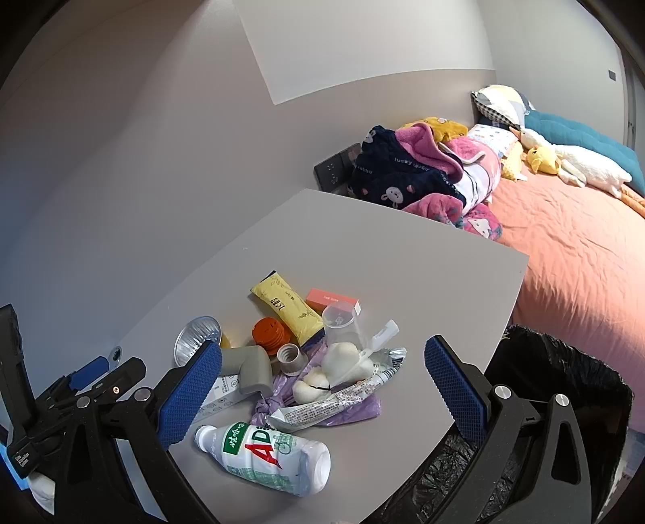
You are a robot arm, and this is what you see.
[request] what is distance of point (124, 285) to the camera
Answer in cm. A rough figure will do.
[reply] That's 36 cm.
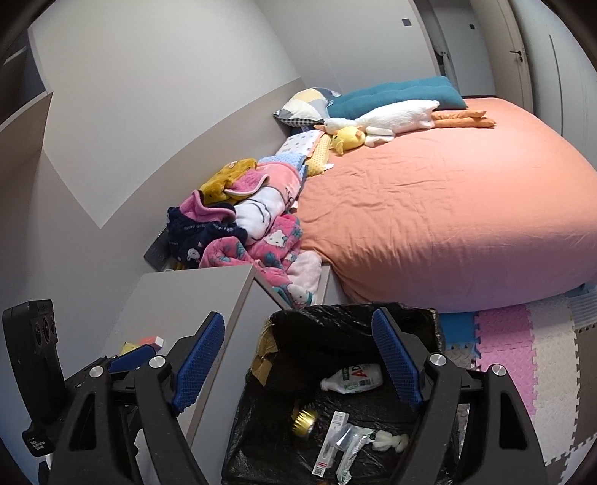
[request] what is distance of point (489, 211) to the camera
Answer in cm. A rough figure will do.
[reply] That's 58 cm.
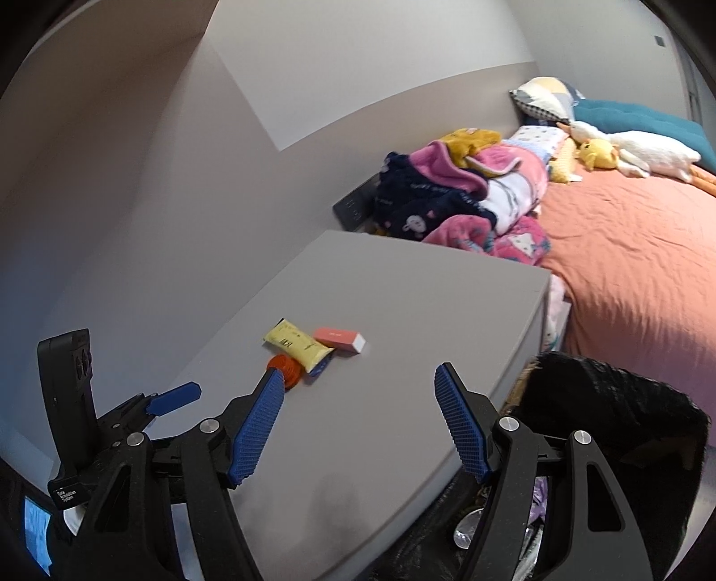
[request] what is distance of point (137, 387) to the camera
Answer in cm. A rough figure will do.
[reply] That's 43 cm.
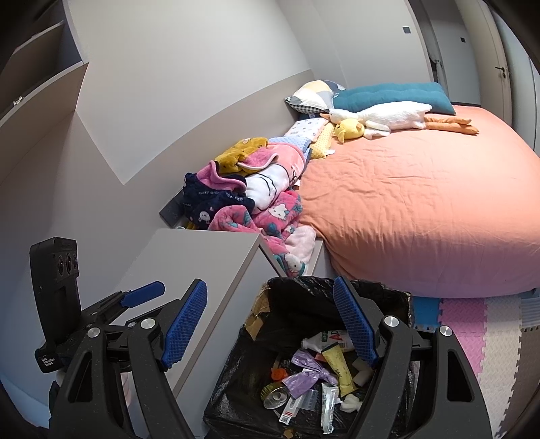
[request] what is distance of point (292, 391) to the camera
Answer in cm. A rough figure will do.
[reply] That's 39 cm.
